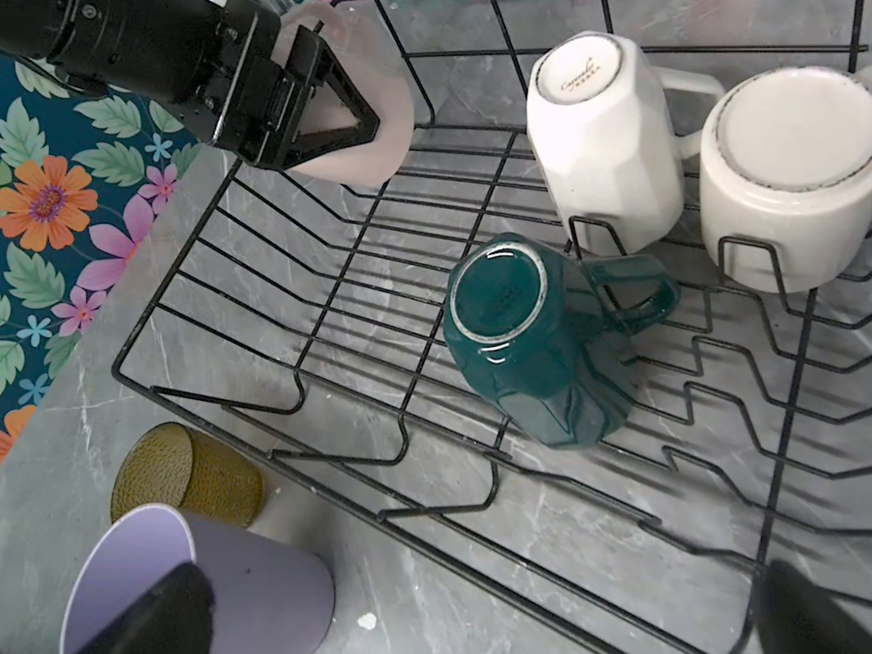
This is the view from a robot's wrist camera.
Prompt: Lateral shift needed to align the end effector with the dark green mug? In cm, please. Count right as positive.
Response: 2.8

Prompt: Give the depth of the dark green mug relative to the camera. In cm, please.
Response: 23.3

